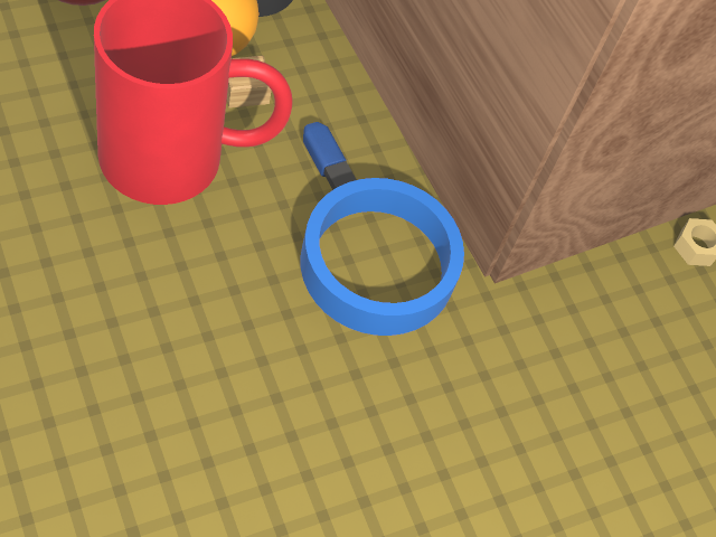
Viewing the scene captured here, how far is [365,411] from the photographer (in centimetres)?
67.0

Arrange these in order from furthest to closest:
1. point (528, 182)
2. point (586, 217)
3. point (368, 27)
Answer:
1. point (368, 27)
2. point (586, 217)
3. point (528, 182)

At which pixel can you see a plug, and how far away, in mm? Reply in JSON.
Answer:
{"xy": [327, 154], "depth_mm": 737}

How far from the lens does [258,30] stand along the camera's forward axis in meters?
0.796

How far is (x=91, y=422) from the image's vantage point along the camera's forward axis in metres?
0.643

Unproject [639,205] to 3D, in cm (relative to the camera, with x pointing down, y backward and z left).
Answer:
(-3.7, -72.3, -16.7)

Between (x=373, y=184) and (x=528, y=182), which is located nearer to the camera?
(x=528, y=182)

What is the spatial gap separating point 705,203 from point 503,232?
16.3 cm

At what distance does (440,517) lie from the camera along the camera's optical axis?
2.119ft

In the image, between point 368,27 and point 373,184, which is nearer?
point 373,184

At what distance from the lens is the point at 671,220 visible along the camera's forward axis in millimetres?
771

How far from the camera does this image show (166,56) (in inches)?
27.87

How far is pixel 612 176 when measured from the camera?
0.668 metres

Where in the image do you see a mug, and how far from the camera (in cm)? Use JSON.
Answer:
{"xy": [171, 121], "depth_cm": 65.0}

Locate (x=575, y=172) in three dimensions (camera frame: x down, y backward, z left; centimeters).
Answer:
(-5.0, -64.2, -11.4)

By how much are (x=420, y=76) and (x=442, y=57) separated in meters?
0.035

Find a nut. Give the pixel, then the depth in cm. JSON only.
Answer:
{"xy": [705, 234], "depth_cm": 76.2}

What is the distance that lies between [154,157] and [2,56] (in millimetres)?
146

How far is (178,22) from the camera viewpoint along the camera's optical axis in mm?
683

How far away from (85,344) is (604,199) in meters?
0.298
